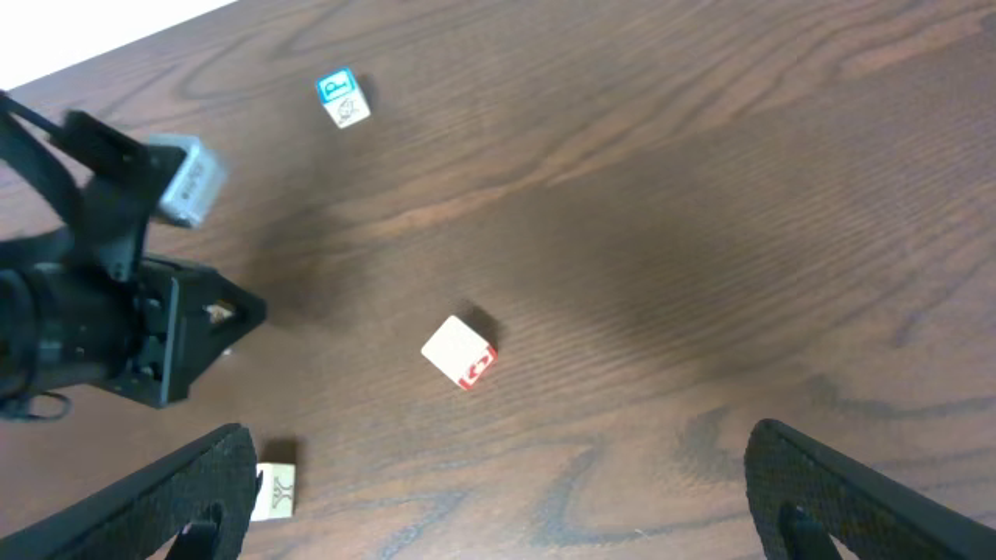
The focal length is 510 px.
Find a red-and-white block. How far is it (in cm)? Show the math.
Position in the image: (458, 350)
Edges: (436, 331), (482, 373)
Apparent size = √((482 − 436)² + (373 − 331)²) = 62 px
True size ≈ 3.8 cm
Depth = focal length × true size / apparent size = 510 × 3.8 / 62 = 31.3 cm
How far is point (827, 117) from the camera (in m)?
0.346
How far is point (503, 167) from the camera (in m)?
0.380
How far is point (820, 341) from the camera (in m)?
0.292
